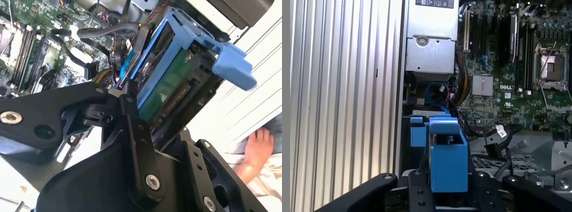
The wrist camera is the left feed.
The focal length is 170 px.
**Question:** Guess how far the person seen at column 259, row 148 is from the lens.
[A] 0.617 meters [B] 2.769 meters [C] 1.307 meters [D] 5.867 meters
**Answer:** [A] 0.617 meters

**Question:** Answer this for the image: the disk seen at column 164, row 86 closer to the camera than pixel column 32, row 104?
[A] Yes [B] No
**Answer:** [B] No

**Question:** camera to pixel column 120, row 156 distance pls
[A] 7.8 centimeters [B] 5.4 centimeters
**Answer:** [A] 7.8 centimeters

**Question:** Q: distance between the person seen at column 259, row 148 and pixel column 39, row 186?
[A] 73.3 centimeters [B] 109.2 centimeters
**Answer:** [A] 73.3 centimeters

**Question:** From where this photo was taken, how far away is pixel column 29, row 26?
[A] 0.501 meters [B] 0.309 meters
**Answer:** [B] 0.309 meters

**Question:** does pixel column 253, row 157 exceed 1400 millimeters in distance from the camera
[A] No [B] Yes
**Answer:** [A] No

